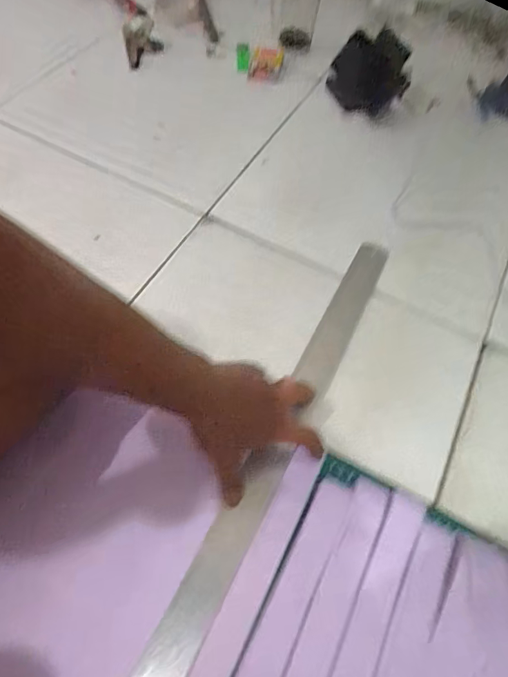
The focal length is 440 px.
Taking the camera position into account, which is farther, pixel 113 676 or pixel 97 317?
pixel 113 676

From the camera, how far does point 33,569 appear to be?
370 millimetres

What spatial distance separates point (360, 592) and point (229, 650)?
0.392ft

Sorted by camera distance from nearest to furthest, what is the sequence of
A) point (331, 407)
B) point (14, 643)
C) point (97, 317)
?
point (97, 317) < point (14, 643) < point (331, 407)

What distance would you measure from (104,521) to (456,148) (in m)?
0.717

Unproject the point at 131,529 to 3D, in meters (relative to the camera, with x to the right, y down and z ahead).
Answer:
(-0.110, 0.171, 0.390)

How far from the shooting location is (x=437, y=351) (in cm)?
51.3

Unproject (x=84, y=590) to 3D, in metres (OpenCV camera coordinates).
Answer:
(-0.145, 0.215, 0.373)

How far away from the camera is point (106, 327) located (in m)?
0.296

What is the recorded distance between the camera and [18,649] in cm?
34.5

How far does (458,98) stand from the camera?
0.811 m

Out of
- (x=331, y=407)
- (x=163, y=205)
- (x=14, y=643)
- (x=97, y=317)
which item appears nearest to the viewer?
(x=97, y=317)

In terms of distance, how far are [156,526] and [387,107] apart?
0.696m

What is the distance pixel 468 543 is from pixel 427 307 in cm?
26.5

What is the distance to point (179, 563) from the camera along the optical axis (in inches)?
15.21

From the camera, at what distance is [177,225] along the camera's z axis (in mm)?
656

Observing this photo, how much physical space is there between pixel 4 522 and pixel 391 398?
393mm

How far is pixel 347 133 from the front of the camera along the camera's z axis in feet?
2.341

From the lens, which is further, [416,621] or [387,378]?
[387,378]

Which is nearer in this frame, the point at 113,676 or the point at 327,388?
the point at 113,676

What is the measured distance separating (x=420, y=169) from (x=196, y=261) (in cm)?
36.6

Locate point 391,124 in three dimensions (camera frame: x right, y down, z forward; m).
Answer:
(0.230, -0.358, 0.731)

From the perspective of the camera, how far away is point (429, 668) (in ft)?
1.147
